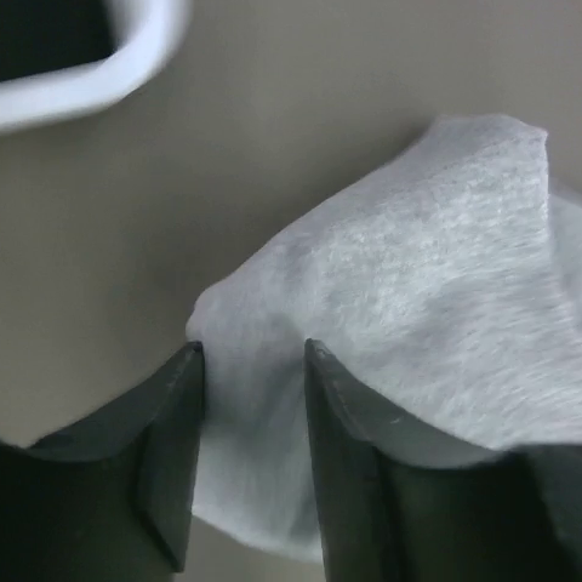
In a left-to-right mirrored copy of this picture, which half holds the part of the white basket at (150, 24): right or left?

right

To reach the white basket at (150, 24) from the image centre, should the gripper move away from or towards the image's left edge?

towards

After mirroring the image left-to-right, is the grey cloth at (471, 302) on the right or left side?

left

